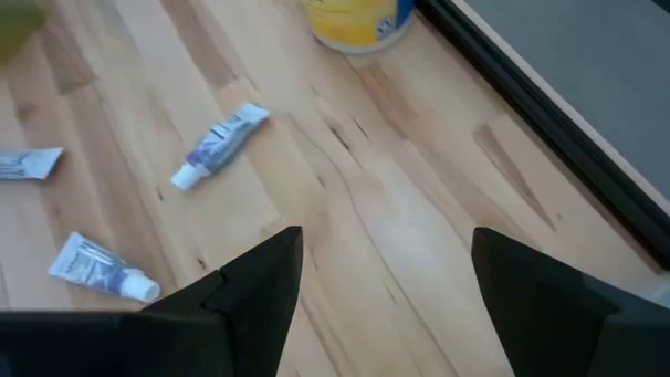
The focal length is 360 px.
The approach-axis offset between the TCP and the white tube @ (28, 163) is 20.7 centimeters.
Measured against the claw, the white tube @ (28, 163) lies left.
